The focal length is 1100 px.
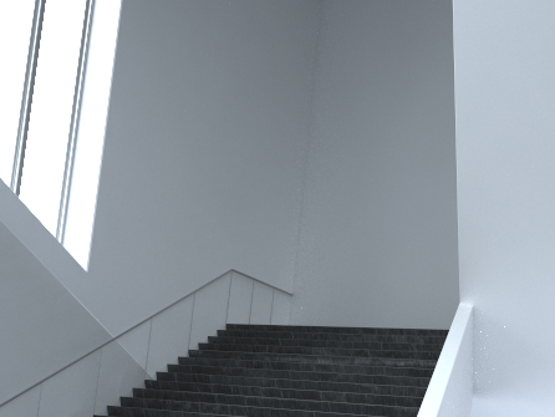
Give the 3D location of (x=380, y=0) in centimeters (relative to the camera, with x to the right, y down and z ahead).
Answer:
(239, -478, 2589)

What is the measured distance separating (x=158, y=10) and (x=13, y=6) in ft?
10.7

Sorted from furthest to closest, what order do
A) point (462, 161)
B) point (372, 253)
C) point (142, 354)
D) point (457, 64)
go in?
point (372, 253), point (142, 354), point (462, 161), point (457, 64)

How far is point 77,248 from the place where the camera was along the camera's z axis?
700 inches

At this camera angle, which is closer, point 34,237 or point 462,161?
point 462,161

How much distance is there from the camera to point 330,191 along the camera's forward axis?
25.5 metres

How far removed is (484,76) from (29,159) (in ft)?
24.0

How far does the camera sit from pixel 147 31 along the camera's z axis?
19.3m

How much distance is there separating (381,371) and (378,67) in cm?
976

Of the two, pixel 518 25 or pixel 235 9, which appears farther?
pixel 235 9

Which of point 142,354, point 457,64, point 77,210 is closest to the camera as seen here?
point 457,64

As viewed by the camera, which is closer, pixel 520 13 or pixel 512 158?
pixel 520 13

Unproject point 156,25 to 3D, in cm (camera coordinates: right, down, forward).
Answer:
(-202, -308, 1955)

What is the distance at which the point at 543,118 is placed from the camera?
13357mm

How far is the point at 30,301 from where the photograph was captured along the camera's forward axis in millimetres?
16276

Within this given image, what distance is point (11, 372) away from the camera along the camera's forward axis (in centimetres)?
1588

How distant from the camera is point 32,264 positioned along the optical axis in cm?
1634

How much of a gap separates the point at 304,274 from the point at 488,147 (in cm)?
1160

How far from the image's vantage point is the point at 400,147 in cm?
2461

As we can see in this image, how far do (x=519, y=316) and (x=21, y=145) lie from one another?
25.5 ft

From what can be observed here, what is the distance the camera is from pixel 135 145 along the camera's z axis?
18.9 metres

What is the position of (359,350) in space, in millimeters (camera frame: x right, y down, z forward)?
(1395, 2438, 18886)

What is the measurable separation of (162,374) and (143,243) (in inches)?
92.1
